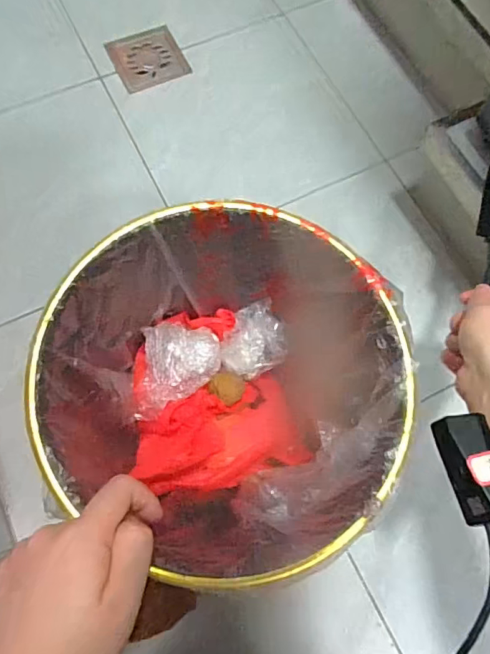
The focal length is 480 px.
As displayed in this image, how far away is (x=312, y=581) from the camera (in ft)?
1.59

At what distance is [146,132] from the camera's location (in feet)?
2.03

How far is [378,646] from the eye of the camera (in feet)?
1.52

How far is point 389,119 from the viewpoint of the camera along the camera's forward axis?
0.64 m

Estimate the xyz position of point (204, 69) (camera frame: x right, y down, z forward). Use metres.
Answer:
(-0.056, -0.360, 0.668)

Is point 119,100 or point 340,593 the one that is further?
point 119,100

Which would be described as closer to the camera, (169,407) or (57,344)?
(57,344)

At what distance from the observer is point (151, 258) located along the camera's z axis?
349mm

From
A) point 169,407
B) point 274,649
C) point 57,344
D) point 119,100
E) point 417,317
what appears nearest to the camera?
point 57,344

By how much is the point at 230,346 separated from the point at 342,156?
0.35m

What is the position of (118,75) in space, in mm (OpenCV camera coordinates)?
(-174, -345, 658)

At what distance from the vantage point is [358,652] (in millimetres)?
461

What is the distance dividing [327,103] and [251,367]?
16.76 inches

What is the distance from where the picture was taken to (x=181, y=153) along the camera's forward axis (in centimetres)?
61.6

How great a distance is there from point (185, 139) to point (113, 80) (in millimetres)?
139

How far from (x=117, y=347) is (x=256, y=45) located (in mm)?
524

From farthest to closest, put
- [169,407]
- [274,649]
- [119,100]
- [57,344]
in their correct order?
[119,100] → [274,649] → [169,407] → [57,344]

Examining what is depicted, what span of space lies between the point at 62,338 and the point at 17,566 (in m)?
0.13

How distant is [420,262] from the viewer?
0.59m

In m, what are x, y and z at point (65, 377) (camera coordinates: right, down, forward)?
(-0.117, 0.033, 0.311)

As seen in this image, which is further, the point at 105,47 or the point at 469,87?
the point at 105,47

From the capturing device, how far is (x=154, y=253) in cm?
34.7

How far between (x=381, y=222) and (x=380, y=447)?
386 millimetres
